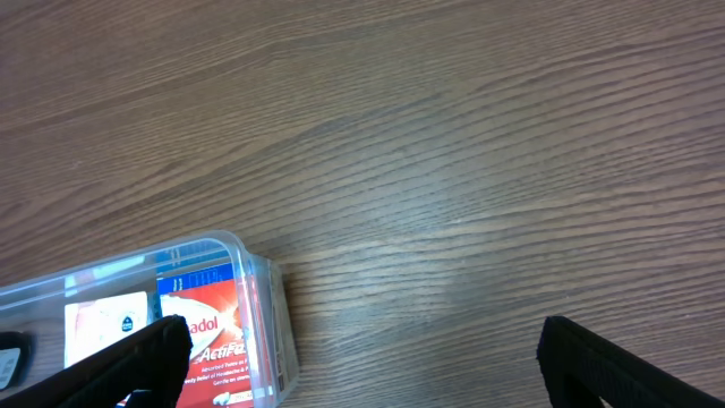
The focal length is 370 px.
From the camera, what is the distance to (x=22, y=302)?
0.917 feet

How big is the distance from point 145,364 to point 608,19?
420 mm

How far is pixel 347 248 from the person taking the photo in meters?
0.321

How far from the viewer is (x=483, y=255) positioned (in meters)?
0.302

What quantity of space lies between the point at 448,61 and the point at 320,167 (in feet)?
0.512

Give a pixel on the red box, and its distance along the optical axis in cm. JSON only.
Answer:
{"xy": [210, 339], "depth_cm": 25.4}

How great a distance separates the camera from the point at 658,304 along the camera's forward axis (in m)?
0.274

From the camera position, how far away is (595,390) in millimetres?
73

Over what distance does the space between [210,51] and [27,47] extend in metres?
0.240

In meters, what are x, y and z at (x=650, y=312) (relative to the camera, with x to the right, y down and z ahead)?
(0.220, 0.083, 0.274)

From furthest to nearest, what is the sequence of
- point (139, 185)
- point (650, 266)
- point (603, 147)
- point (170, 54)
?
point (170, 54)
point (139, 185)
point (603, 147)
point (650, 266)

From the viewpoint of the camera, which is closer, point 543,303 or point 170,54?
point 543,303

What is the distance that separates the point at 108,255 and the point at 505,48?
429mm

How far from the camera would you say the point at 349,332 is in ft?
1.002

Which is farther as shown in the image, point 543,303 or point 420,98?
point 420,98

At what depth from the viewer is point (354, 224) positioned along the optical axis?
325 mm

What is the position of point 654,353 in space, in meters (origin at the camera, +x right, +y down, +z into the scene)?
(0.217, 0.111, 0.268)

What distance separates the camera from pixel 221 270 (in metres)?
0.268
